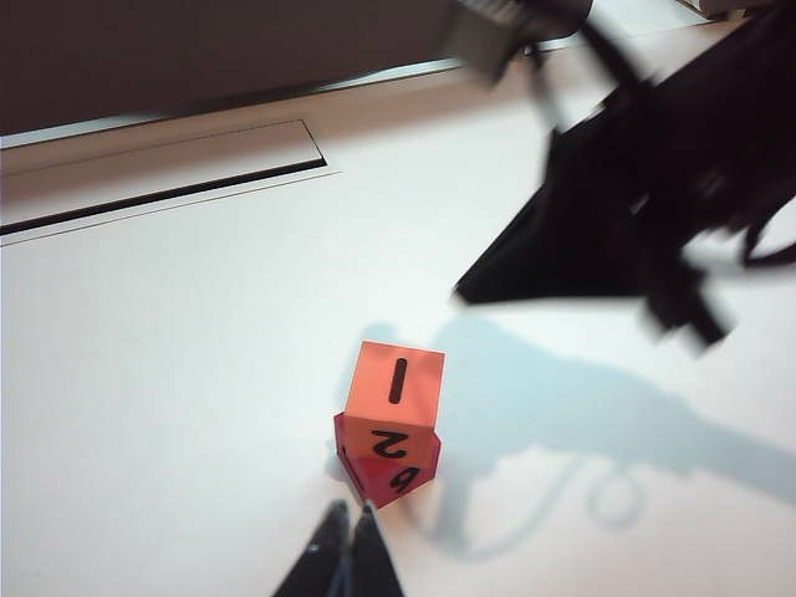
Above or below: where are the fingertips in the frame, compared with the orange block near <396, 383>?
Below
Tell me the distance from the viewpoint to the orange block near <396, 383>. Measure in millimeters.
Around 321 millimeters
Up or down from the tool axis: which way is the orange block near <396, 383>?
Down
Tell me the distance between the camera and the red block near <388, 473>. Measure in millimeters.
Around 343 millimeters
